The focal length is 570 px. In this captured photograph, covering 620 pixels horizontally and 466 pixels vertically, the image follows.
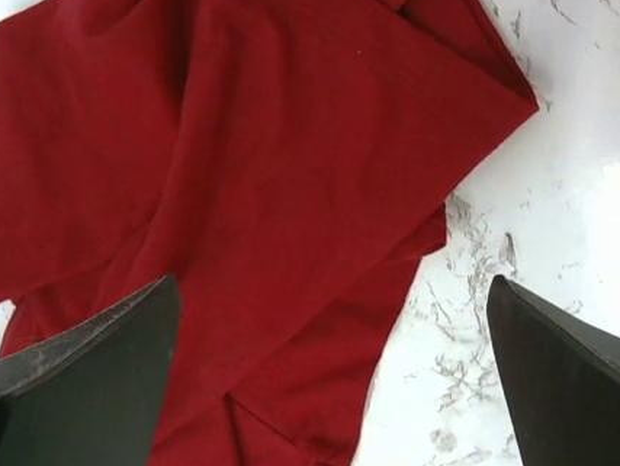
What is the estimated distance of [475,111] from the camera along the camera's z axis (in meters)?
0.221

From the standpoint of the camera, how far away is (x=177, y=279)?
274 mm

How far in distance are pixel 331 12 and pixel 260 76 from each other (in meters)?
0.040

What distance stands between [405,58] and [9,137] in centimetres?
19.9

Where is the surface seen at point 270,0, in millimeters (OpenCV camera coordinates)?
(-16, -97, 234)

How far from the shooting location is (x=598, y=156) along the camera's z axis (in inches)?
8.59

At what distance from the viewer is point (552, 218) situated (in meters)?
0.232

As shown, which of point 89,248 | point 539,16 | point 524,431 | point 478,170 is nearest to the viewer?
point 524,431

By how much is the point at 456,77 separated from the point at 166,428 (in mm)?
234

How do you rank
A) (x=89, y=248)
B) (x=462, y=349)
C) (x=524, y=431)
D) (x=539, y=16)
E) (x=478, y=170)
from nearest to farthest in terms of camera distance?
(x=524, y=431), (x=539, y=16), (x=478, y=170), (x=462, y=349), (x=89, y=248)

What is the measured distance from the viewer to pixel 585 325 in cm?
10.6

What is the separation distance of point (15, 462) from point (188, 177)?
0.609 feet

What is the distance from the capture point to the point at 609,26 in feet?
0.670

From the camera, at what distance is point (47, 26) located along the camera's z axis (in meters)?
0.276

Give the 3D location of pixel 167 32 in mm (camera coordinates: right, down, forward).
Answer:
(-62, -88, 248)

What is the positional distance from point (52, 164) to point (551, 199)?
0.234 metres

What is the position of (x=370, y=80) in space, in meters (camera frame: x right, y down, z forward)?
(0.025, -0.063, 0.232)

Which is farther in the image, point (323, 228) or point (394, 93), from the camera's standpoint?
point (323, 228)

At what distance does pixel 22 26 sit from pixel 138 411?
23.4cm

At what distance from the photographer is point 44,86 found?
0.919 feet

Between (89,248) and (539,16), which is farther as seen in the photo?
(89,248)

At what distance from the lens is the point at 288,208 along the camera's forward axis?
255 mm
